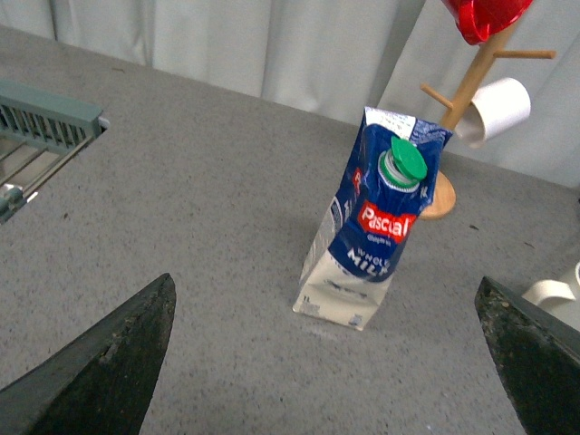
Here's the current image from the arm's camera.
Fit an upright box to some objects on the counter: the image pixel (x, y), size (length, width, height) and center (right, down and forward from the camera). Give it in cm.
1. blue milk carton: [390, 174]; [8.0, 6.9, 20.1]; [5.5, 2.5, 30.2] cm

